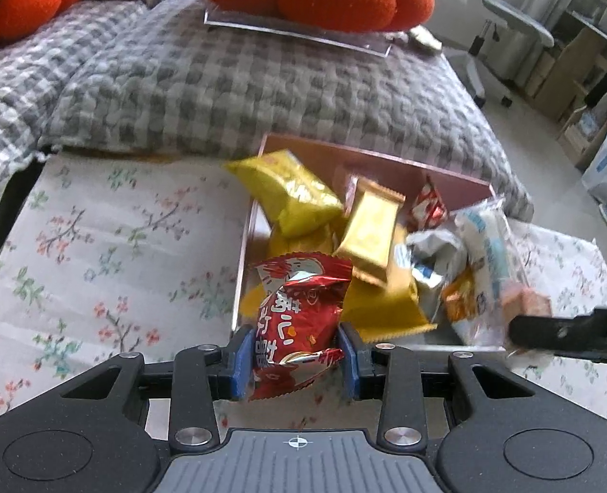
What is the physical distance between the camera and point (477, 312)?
0.835 feet

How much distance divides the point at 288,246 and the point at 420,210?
149mm

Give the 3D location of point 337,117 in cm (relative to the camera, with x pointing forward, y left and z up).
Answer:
(34.4, -3.4, 13.0)

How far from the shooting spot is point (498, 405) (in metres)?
0.065

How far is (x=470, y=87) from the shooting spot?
1.525 meters

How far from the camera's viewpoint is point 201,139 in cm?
33.1

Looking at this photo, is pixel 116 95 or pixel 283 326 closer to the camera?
pixel 283 326

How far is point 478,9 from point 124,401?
66.24 inches

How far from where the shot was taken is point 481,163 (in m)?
0.376

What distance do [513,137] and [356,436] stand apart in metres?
1.744

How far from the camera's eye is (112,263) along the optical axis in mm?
253

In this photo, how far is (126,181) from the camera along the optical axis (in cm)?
30.1

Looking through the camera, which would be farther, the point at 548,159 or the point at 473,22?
the point at 473,22

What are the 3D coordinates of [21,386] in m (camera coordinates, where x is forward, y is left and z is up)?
(0.177, 0.195, -0.097)

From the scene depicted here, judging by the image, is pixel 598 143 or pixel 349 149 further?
pixel 598 143

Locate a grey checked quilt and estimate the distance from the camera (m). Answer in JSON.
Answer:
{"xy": [226, 73], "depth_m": 0.321}

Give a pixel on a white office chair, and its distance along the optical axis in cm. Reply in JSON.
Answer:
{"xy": [504, 6], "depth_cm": 111.3}

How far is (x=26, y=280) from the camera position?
22.0cm

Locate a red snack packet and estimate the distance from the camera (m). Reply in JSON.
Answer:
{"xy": [298, 317], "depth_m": 0.141}

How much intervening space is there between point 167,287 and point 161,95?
0.187 metres

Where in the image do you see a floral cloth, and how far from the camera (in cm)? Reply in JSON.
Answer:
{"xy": [116, 260], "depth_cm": 25.6}
